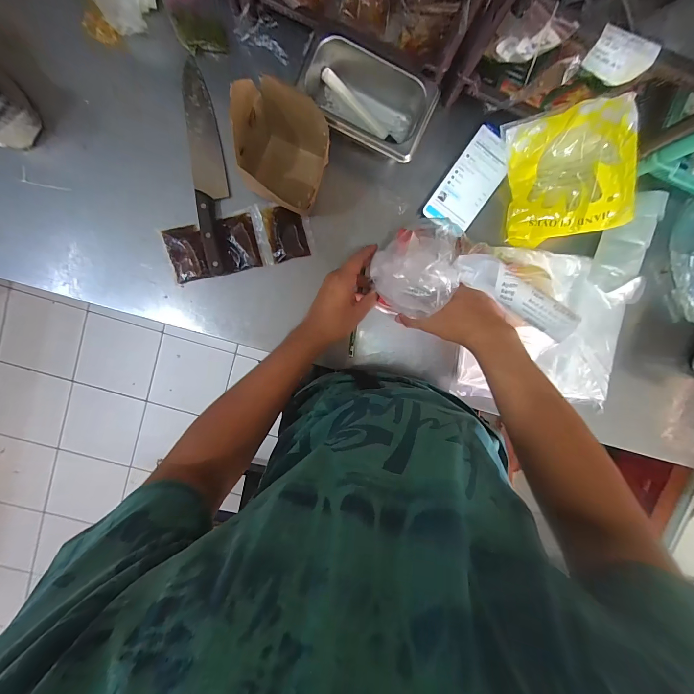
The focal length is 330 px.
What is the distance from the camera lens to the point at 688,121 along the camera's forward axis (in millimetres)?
401

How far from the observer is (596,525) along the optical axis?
0.937ft

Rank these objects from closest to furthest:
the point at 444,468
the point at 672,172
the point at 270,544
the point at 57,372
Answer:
the point at 270,544 < the point at 444,468 < the point at 672,172 < the point at 57,372

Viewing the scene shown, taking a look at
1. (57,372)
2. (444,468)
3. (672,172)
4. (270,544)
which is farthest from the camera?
(57,372)

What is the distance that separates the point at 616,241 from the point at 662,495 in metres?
0.498

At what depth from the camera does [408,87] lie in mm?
457

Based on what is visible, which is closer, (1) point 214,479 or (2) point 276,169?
(1) point 214,479

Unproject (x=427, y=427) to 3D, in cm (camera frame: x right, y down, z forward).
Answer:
(8.2, 8.2, 33.2)

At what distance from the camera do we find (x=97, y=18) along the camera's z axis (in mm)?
435

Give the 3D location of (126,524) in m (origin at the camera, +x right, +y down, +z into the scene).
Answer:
(-0.170, 0.136, 0.250)

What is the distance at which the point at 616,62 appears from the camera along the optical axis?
1.062ft

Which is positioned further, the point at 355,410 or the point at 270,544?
the point at 355,410

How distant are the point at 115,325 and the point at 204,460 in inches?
53.24

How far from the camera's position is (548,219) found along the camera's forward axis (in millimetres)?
469

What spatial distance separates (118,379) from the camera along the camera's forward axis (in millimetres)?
1441

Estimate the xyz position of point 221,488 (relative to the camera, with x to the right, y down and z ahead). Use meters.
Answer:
(-0.135, 0.152, 0.352)

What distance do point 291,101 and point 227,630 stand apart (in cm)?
50.7

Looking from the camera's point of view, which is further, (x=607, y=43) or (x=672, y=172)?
(x=672, y=172)

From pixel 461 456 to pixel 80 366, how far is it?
168.8 cm

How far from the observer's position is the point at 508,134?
451mm

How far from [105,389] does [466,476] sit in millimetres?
1687

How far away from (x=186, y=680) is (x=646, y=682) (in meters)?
0.218

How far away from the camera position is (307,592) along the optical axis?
6.82 inches
